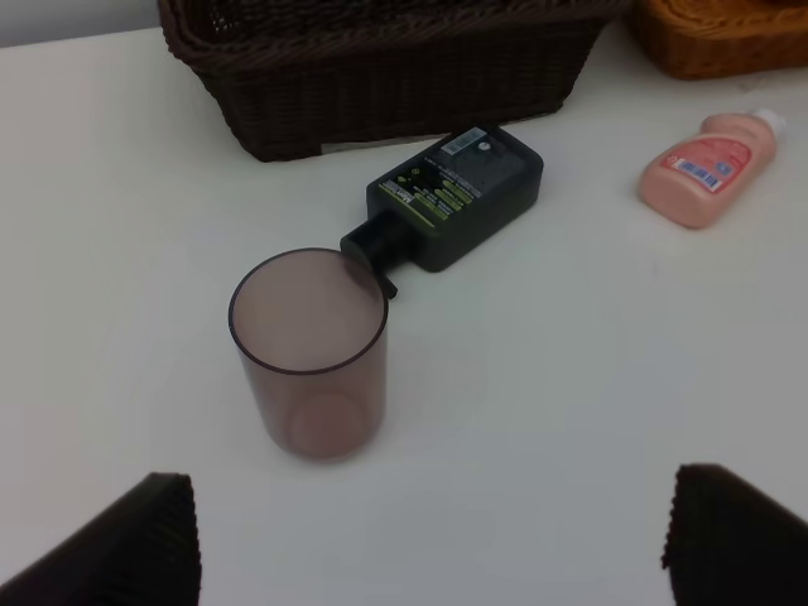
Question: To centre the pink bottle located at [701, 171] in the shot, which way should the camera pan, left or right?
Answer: right

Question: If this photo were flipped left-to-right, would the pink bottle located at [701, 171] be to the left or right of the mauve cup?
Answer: left

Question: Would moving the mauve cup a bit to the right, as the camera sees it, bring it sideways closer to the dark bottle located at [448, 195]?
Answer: yes

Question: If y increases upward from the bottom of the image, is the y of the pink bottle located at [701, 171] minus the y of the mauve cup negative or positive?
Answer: positive

